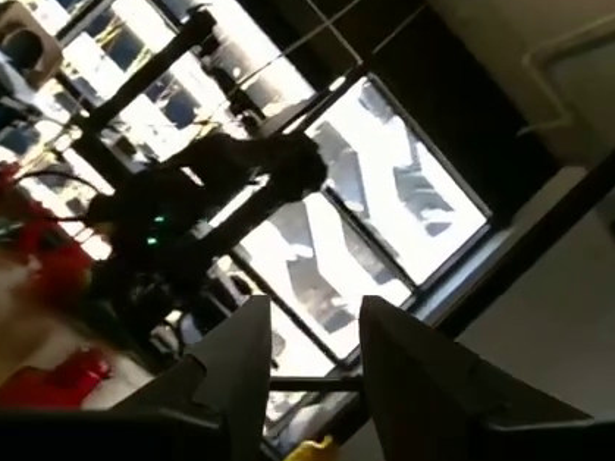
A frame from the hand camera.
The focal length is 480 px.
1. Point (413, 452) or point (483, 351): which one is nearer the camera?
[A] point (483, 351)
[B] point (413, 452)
[B] point (413, 452)
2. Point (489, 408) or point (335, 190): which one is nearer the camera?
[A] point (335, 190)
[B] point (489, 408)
[B] point (489, 408)
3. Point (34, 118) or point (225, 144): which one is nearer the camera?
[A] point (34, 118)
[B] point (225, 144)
[B] point (225, 144)
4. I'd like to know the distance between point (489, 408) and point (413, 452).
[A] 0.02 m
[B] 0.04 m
[A] 0.02 m
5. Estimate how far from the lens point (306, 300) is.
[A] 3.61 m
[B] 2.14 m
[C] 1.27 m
[A] 3.61 m
